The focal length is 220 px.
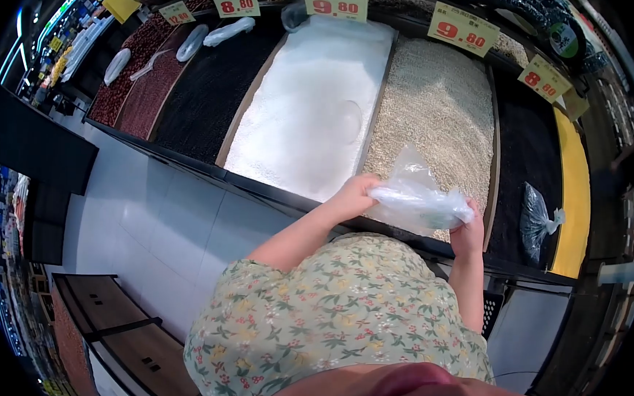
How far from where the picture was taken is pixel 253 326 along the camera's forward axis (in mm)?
188

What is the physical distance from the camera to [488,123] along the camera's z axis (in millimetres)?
549

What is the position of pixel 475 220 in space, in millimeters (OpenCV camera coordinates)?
(292, 46, 339)

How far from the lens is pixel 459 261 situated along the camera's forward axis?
1.158 ft

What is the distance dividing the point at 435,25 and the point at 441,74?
0.172 metres

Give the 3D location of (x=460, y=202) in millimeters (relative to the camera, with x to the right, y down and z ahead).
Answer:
(253, 11, 337)

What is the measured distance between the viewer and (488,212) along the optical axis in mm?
504

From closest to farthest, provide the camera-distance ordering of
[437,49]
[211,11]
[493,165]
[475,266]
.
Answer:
[475,266]
[493,165]
[437,49]
[211,11]

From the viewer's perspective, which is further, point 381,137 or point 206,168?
point 206,168

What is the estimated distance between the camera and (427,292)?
261mm

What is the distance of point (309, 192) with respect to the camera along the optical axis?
0.596m

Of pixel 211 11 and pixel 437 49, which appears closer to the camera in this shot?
pixel 437 49

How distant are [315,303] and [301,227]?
0.189m

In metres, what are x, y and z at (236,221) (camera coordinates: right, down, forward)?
(-0.558, 0.165, 1.475)

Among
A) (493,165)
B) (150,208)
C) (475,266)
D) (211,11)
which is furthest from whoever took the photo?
(150,208)

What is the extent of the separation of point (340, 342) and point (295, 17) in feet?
3.263

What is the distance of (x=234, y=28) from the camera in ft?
1.967

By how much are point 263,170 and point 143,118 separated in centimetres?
75.0

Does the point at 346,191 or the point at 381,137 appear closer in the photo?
the point at 346,191

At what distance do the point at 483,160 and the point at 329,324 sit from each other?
2.130 feet

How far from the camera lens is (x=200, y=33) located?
2.405ft

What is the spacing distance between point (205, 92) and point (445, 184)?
842 mm

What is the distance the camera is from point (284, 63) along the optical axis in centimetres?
65.2
